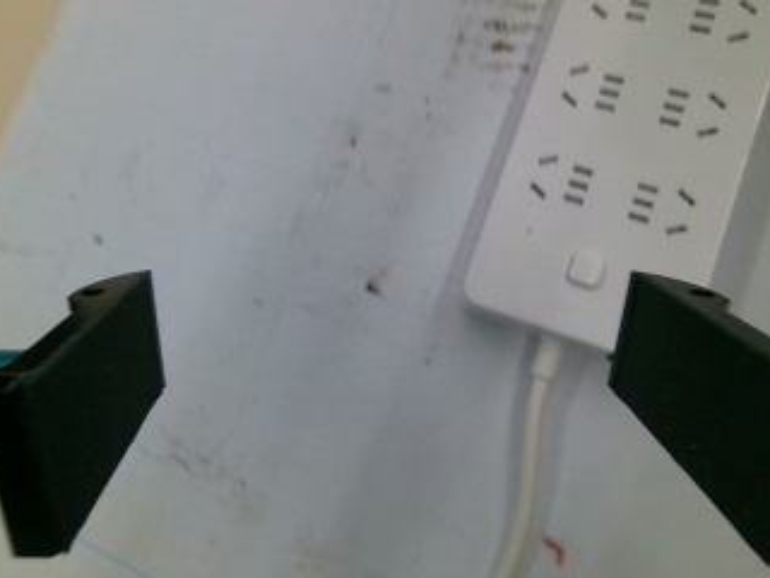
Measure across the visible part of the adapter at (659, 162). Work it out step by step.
True span ~ 8.6 cm
Edge pixels: (520, 119), (736, 186)
Span in the image = sqrt((736 - 520)**2 + (186 - 119)**2) = 226 px
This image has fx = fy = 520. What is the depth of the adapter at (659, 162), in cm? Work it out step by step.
Distance from the camera = focal length * true span / span in the image = 520 * 8.6 / 226 = 19.8 cm
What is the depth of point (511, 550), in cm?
21.5
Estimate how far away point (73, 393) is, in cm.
7.4
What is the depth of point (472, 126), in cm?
25.5
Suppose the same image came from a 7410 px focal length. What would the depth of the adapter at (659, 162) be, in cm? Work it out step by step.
Distance from the camera = focal length * true span / span in the image = 7410 * 8.6 / 226 = 282.0 cm
